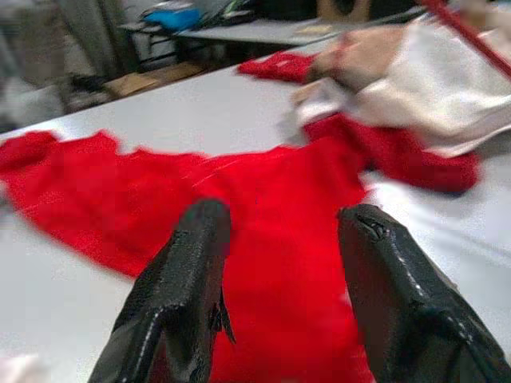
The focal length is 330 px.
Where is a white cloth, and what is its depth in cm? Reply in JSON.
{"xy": [442, 92], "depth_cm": 35.7}
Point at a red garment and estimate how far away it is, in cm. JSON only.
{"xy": [286, 67], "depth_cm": 65.9}
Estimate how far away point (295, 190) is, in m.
0.268
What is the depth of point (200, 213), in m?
0.086
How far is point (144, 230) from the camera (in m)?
0.260
